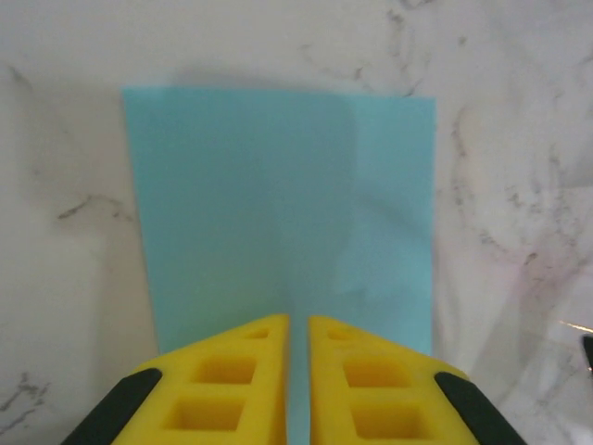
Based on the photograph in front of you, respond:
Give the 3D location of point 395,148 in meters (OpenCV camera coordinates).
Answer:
(0.032, -0.023, 0.117)

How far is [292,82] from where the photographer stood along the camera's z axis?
9.0cm

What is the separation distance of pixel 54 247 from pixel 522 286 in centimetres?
21.5

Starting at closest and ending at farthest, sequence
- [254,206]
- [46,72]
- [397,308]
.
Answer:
[46,72] < [254,206] < [397,308]

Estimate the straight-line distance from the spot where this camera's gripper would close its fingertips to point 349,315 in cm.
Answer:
2.3

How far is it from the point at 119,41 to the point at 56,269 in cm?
4.3

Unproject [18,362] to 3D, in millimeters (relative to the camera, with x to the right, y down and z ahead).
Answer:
(-48, 24, 62)

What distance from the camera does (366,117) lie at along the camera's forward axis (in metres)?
0.107

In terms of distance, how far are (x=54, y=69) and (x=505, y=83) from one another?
16.9 centimetres

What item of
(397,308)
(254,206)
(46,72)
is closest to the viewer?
(46,72)

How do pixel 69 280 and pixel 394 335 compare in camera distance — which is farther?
pixel 394 335

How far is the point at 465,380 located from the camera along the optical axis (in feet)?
0.201

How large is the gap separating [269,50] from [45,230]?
6.0 cm

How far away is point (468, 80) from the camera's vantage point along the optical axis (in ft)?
0.457

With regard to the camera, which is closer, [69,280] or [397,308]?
[69,280]

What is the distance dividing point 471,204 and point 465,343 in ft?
0.208

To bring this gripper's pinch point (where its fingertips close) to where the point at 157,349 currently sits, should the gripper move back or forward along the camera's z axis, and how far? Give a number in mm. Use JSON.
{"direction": "back", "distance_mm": 18}

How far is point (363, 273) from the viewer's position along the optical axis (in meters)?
0.114

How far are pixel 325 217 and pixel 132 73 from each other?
5.8cm

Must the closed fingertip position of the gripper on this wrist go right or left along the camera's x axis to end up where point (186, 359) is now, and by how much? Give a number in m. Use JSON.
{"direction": "left", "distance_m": 0.021}

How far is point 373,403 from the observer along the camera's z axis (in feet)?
0.185

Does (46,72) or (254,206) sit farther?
(254,206)

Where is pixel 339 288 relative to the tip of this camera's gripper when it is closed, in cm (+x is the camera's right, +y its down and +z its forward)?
(1.2, -0.9, 1.3)

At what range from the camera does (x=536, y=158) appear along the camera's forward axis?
18.9cm

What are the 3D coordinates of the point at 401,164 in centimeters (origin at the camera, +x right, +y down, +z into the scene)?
(3.5, -1.9, 12.0)

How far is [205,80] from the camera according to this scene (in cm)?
7.7

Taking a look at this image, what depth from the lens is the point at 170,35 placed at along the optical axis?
71mm
